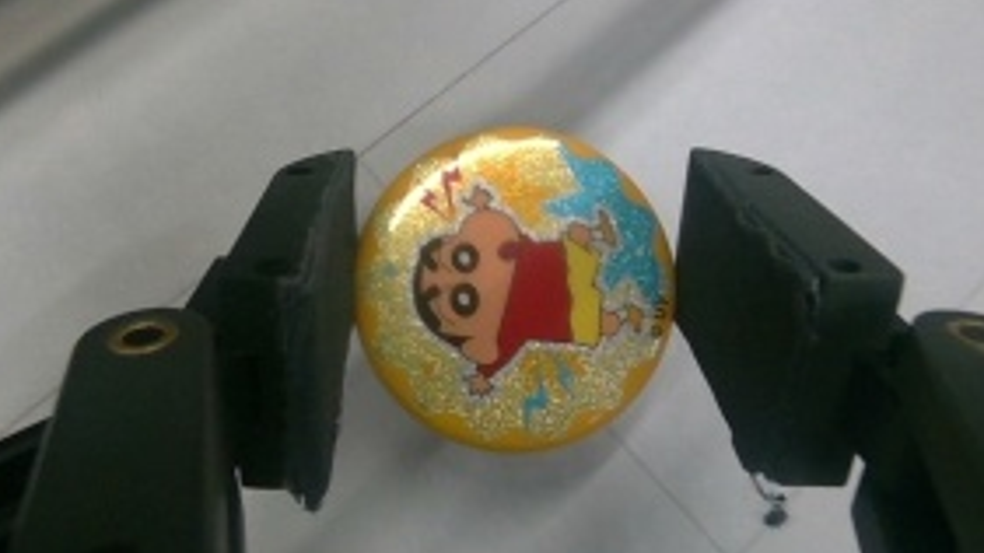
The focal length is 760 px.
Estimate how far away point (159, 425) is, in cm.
6.5
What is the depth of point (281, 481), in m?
0.09
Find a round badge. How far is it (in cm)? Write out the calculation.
Pixel: (513, 264)
Edges: (514, 131), (514, 449)
Size in the image = 449 - 131 = 318 px
True size ≈ 4.3 cm
Distance = focal length × true size / size in the image = 760 × 4.3 / 318 = 10.3 cm
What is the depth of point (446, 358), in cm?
10.0
